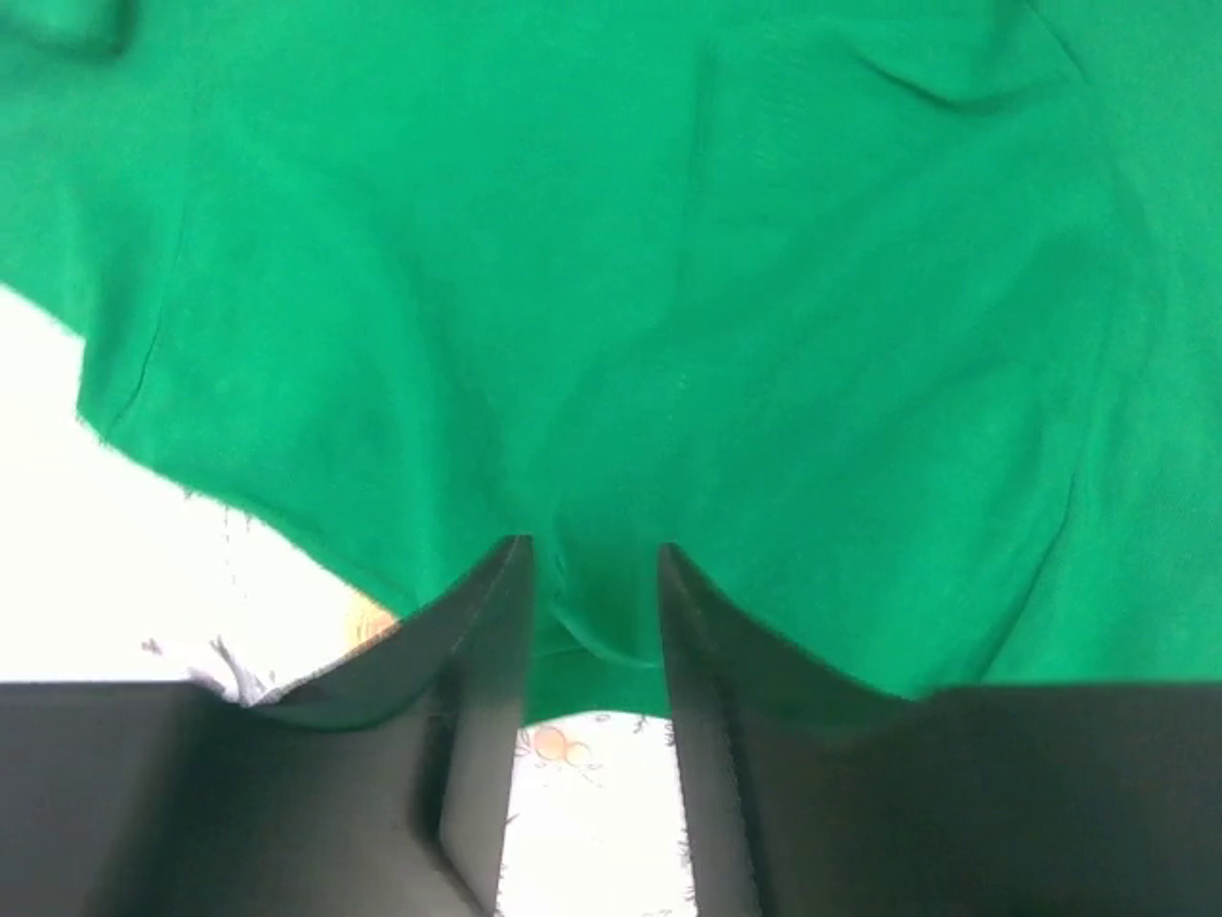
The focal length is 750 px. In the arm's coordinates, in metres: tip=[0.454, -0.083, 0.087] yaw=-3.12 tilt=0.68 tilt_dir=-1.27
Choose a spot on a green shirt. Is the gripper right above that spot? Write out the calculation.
Green shirt: pixel (631, 287)
Going straight down, the gripper lands at: (645, 473)
Error right in the picture ≈ -0.005 m
Error up in the picture ≈ 0.052 m
Picture right, in the arm's axes = (cos(yaw), sin(yaw)) = (cos(-3.12), sin(-3.12)) = (-1.000, -0.022)
Picture up, in the arm's axes = (-sin(yaw), cos(yaw)) = (0.022, -1.000)
Move = error right × picture right + error up × picture up = -0.005 × (-1.000, -0.022) + 0.052 × (0.022, -1.000) = (0.006, -0.052) m
Target = tip + move = (0.454, -0.083) + (0.006, -0.052) = (0.460, -0.135) m
Distance to move = √(0.006² + (-0.052)²) = 0.052 m
Lined up (within 0.02 m)? 0.052 ≥ 0.02, so no
